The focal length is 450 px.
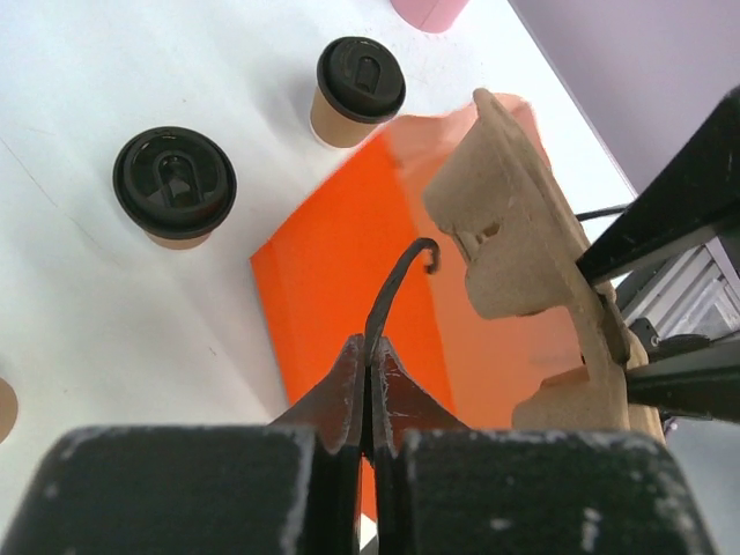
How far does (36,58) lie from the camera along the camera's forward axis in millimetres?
402

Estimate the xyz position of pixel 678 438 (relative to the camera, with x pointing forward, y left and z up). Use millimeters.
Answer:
(602, -407, -215)

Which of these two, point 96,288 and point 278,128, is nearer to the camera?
point 96,288

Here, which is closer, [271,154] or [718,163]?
[718,163]

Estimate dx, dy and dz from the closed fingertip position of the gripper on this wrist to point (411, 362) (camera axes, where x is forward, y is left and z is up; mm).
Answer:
(102, -20, -28)

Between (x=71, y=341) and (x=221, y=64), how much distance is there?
0.315 meters

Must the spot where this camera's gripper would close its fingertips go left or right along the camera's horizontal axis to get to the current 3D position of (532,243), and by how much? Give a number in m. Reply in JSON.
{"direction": "right", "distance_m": 0.051}

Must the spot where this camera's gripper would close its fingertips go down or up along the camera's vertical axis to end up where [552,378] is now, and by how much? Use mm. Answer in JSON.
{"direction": "down", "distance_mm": 21}

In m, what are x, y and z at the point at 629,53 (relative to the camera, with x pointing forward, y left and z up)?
(0.644, -0.364, 0.331)

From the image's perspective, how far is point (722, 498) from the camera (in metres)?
0.603

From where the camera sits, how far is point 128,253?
0.399m

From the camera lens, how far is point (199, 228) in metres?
0.339

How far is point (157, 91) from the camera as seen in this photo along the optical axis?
0.439 meters

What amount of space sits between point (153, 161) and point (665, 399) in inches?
13.53

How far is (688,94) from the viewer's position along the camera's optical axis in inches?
24.37

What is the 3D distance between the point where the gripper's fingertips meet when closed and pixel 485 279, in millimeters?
48

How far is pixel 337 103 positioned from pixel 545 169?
314 millimetres

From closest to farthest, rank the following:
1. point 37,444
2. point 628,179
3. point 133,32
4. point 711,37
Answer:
point 37,444
point 133,32
point 711,37
point 628,179

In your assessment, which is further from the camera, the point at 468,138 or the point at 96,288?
the point at 96,288

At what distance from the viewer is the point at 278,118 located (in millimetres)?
484

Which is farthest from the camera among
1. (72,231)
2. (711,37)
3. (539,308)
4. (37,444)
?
(711,37)

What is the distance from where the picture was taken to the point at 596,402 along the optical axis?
0.474ft

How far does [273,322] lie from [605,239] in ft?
1.070

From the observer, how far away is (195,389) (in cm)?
39.7

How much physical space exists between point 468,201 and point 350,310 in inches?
5.95

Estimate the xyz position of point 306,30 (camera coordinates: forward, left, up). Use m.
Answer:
(0.523, 0.086, 0.297)

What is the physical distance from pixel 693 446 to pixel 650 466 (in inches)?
29.25
